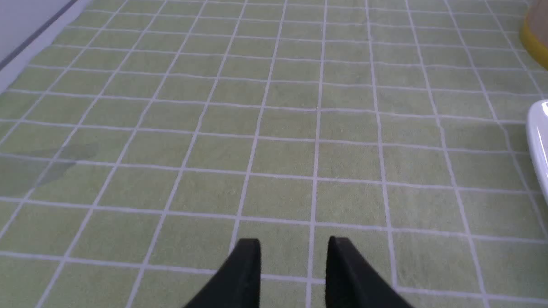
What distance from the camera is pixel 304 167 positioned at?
0.972ft

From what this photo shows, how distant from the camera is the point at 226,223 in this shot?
261 mm

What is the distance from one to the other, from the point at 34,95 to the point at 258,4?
264mm

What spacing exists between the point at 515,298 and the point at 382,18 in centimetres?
33.5

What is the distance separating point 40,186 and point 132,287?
11.2 cm

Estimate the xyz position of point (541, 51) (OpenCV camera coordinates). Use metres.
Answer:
(0.254, -0.098, 0.391)

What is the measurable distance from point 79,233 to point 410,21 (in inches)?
15.44

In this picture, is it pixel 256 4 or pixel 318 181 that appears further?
pixel 256 4

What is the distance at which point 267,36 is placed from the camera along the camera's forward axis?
0.438 meters

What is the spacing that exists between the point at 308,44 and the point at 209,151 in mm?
181

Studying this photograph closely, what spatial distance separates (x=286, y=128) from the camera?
12.93 inches

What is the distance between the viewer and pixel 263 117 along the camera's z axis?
338 millimetres

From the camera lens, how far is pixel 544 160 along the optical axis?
0.267m

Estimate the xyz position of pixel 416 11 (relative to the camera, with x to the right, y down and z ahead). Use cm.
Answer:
(16.4, -16.4, 47.5)

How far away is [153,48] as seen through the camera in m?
0.422

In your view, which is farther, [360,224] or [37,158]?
[37,158]

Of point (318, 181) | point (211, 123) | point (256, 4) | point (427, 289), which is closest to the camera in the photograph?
point (427, 289)

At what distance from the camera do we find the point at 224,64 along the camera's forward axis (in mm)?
399

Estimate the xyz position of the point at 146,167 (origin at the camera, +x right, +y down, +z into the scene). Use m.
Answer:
(-0.092, 0.010, 0.298)

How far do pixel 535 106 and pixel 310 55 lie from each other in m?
0.200

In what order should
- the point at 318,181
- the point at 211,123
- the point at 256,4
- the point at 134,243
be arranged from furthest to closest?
the point at 256,4 → the point at 211,123 → the point at 318,181 → the point at 134,243

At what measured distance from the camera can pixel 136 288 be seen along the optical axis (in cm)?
22.9

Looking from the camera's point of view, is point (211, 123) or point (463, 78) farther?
point (463, 78)
